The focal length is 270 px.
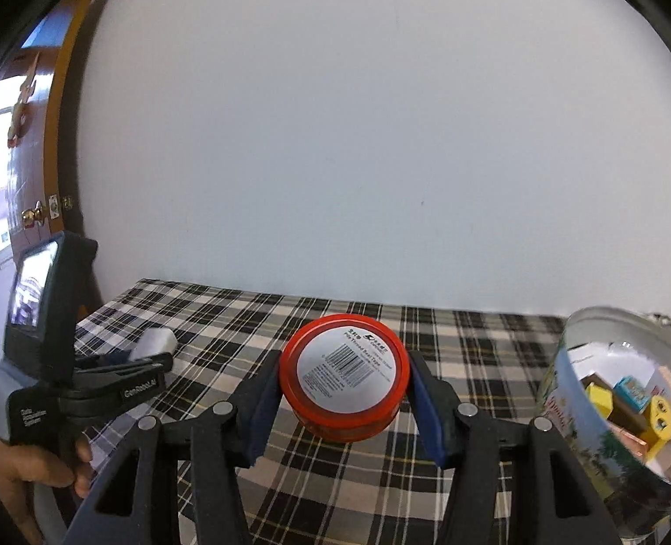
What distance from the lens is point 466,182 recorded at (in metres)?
0.275

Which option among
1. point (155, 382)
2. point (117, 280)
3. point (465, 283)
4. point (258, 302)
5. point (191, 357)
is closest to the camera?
point (155, 382)

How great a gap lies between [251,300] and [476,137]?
36.0 centimetres

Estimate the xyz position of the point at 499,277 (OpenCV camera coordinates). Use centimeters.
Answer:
(21.3, 0.4, 30.2)

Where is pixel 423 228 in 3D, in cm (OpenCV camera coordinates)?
(10.5, -5.3, 30.8)

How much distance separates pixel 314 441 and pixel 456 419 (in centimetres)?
12.9

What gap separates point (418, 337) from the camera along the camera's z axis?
275 mm

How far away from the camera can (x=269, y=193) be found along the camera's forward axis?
1.106 feet

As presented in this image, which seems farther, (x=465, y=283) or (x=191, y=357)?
(x=465, y=283)

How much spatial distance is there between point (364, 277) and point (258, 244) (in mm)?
155

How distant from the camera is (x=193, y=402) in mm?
187

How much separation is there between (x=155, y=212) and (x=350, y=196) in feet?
1.150

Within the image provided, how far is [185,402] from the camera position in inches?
7.28

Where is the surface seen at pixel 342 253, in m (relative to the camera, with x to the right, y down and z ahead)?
(0.010, -0.024, 0.344)

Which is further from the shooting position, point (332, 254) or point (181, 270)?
point (181, 270)

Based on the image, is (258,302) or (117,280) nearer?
(258,302)

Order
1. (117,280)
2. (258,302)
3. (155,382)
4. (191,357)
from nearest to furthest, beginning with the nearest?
1. (155,382)
2. (191,357)
3. (258,302)
4. (117,280)

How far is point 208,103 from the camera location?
30.6cm

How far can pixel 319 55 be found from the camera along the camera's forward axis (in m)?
0.254

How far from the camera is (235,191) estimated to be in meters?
0.347

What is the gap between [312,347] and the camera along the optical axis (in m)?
0.111

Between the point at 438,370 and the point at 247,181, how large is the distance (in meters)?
0.325

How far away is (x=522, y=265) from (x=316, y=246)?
0.904 ft
